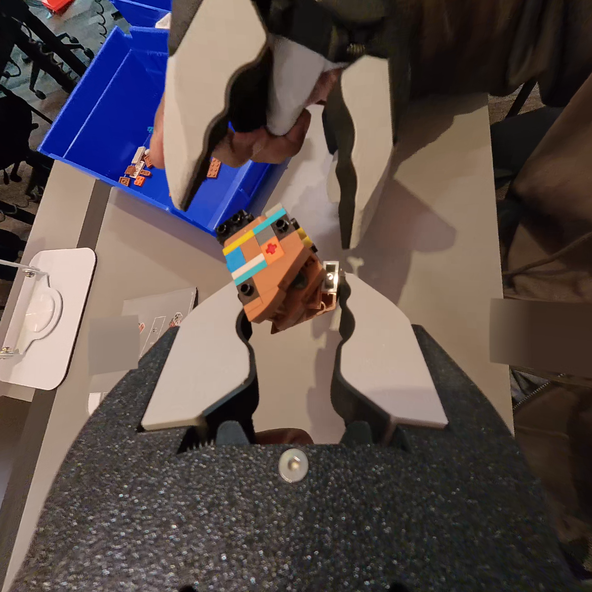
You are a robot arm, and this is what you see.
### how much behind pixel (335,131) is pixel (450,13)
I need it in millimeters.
around 72 millimetres

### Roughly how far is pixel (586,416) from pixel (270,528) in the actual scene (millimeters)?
around 314 millimetres

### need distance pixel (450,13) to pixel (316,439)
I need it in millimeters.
around 394 millimetres

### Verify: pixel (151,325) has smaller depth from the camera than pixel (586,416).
nope

